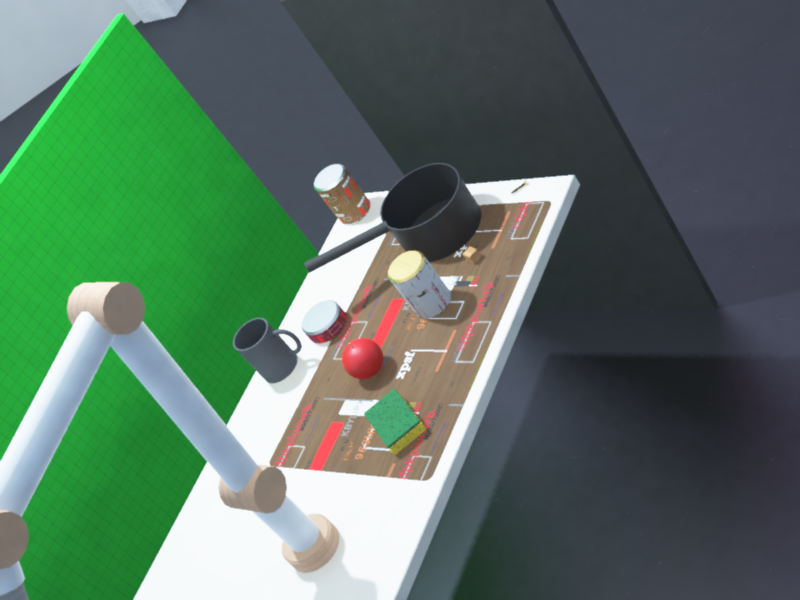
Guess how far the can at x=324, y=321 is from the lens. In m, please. 2.42 m.
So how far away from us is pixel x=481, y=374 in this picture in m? 2.16 m.
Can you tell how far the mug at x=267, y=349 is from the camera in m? 2.38 m.
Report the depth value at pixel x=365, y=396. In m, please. 2.28 m.
